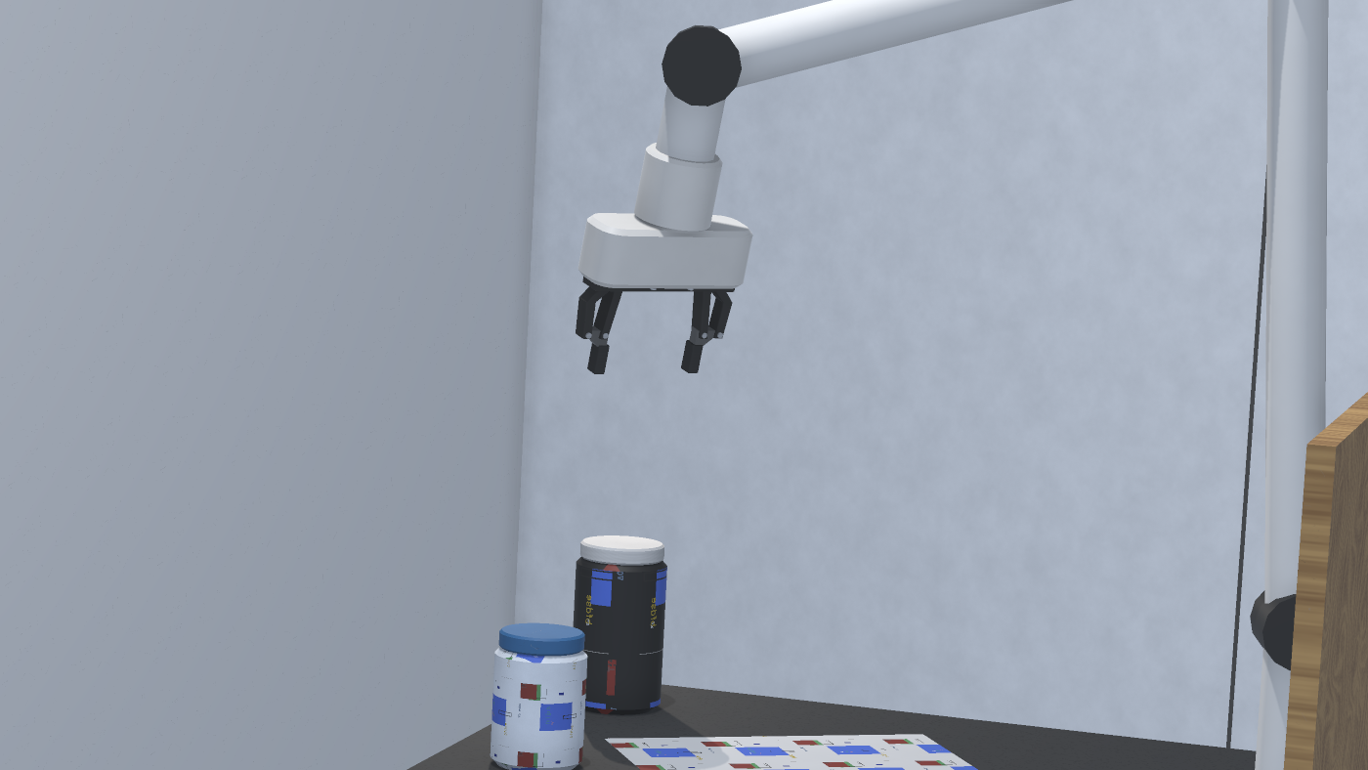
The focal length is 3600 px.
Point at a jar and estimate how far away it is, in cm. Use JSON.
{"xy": [538, 698], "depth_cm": 299.7}
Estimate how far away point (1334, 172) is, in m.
5.407
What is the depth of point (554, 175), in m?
6.414
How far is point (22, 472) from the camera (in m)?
5.614
